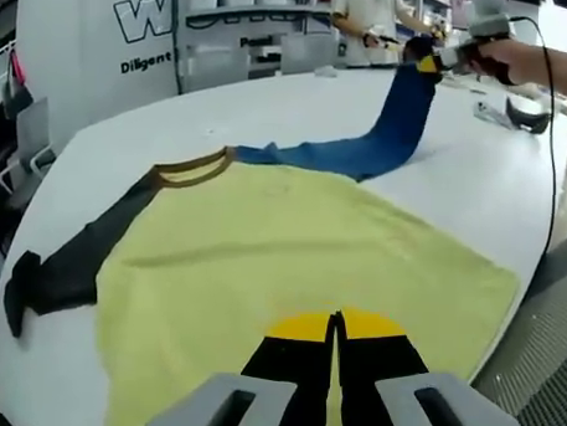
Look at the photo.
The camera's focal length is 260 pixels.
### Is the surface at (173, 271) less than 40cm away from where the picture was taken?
Yes

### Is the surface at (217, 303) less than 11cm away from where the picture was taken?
No

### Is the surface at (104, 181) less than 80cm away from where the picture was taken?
Yes

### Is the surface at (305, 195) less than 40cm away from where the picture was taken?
Yes

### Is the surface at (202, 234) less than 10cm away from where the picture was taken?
No

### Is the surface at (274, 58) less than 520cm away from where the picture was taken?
Yes

